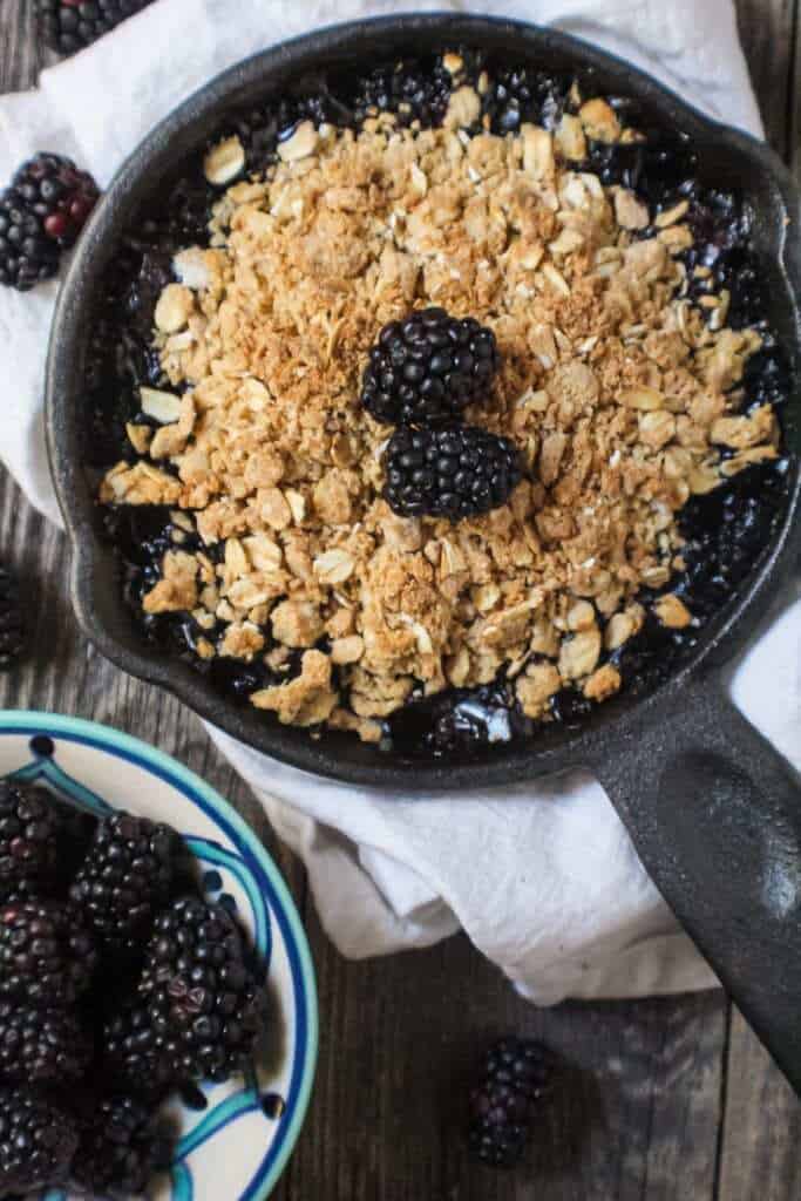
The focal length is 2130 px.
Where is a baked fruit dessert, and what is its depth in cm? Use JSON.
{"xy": [436, 405], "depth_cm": 40.9}
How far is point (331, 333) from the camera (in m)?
0.42
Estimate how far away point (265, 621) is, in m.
0.44
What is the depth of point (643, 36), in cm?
45.7
